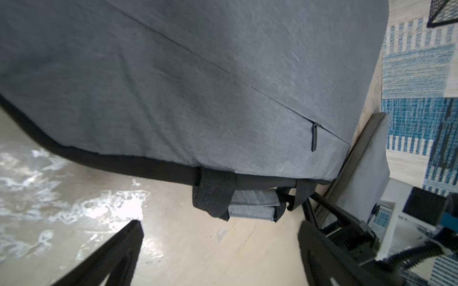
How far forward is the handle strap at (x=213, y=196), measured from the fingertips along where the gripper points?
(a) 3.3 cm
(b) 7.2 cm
(a) 3.3 cm
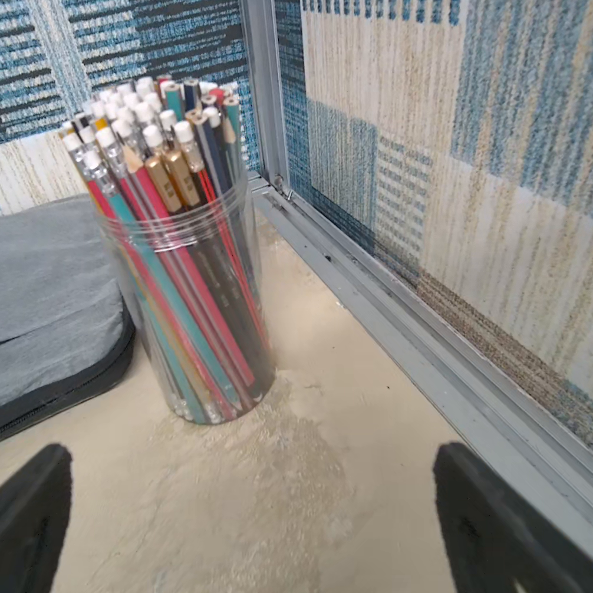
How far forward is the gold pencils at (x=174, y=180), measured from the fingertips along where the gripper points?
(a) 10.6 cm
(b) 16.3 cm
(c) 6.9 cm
(a) 10.6 cm
